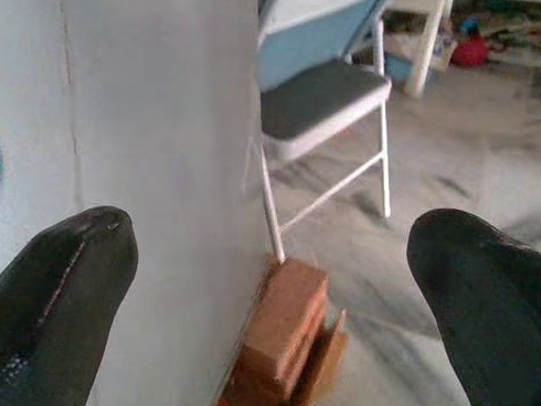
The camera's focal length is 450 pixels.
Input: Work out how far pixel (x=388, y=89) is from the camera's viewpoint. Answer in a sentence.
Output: In camera coordinates, pixel (x=388, y=89) has a depth of 0.969m.
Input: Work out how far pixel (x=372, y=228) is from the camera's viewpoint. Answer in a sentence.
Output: In camera coordinates, pixel (x=372, y=228) has a depth of 1.150m.
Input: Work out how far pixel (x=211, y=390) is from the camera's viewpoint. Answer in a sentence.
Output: In camera coordinates, pixel (x=211, y=390) has a depth of 0.579m.
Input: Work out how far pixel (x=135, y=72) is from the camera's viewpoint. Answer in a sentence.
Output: In camera coordinates, pixel (x=135, y=72) has a depth of 0.272m.
